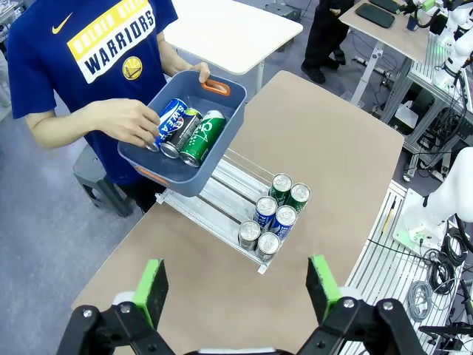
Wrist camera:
1. Edge to edge, how wide is the green can at (204, 137)? Use a full sentence.
The breadth of the green can at (204, 137) is about 1.9 inches.
2. Measure longest side of the green can at (204, 137). Use a full sentence.
The estimated length of the green can at (204, 137) is 5.3 inches.
3. Farther one, the grey stool at (91, 175) or the blue can at (173, 112)? Use a full sentence.
Of the grey stool at (91, 175) and the blue can at (173, 112), the one with the larger depth is the grey stool.
